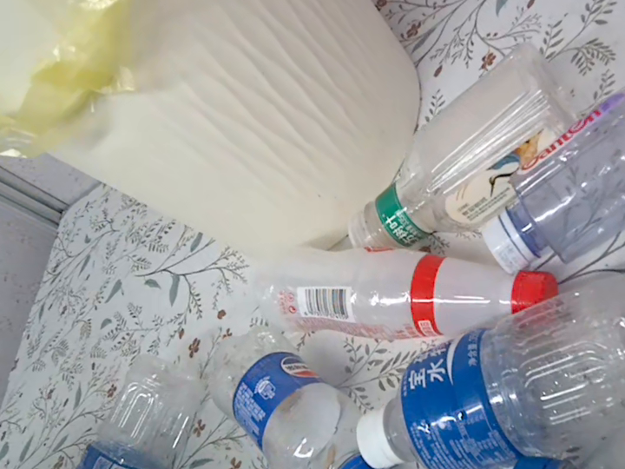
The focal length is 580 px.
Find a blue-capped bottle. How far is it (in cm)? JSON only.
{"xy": [298, 415], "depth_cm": 34.2}
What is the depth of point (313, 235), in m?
0.452
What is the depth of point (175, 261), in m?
0.615
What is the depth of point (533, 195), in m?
0.306
